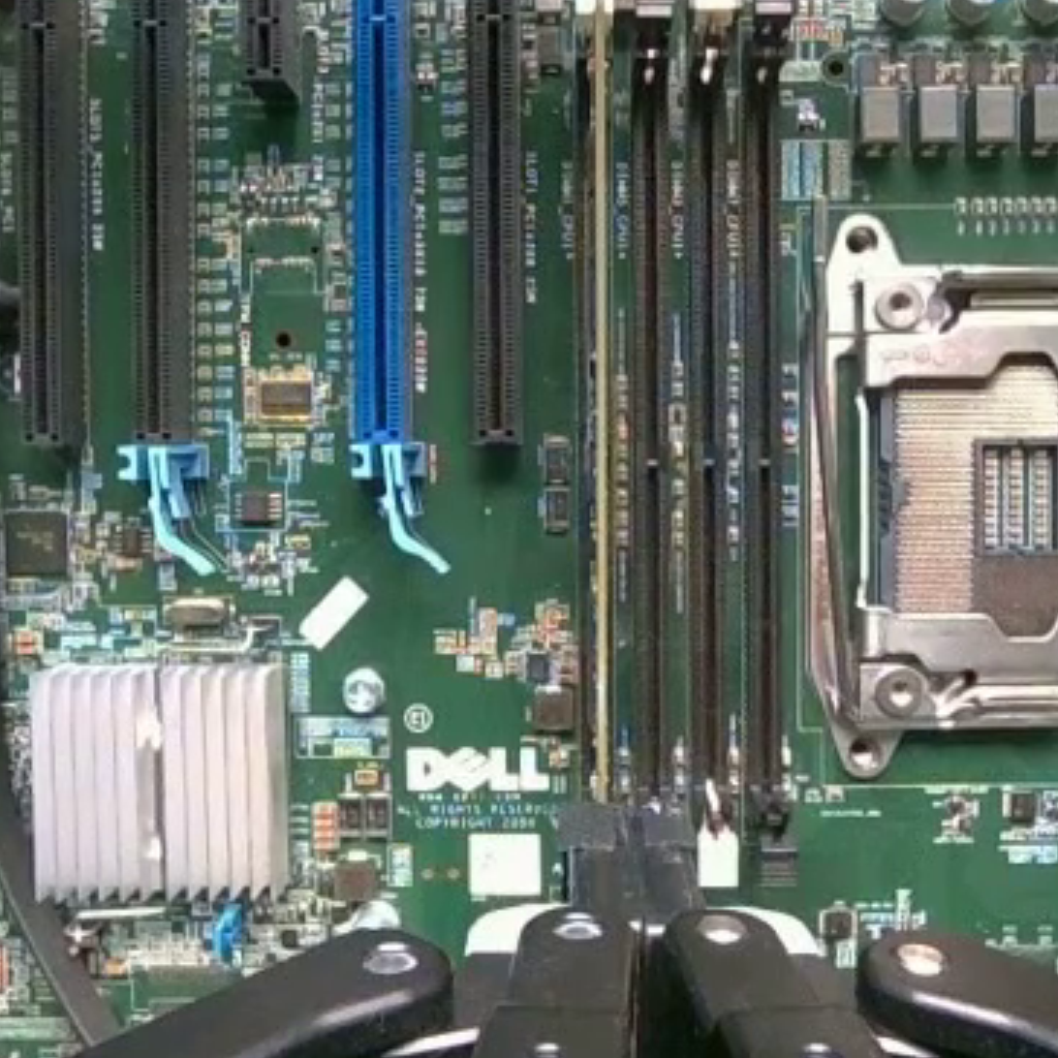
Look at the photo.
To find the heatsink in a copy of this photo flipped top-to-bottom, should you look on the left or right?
left

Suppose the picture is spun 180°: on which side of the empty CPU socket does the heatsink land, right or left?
right

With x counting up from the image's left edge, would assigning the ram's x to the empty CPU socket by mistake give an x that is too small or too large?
too small

